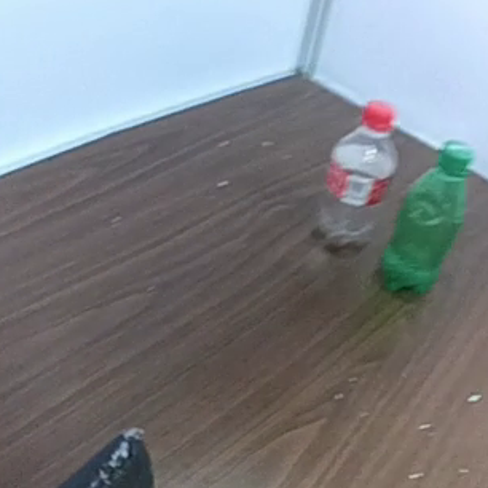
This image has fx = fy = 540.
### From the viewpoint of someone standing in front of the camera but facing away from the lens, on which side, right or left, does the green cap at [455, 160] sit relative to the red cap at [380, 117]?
Right

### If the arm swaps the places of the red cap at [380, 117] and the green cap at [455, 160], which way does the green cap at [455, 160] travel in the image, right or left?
Left

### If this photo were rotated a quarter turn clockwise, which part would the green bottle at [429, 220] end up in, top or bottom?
Bottom

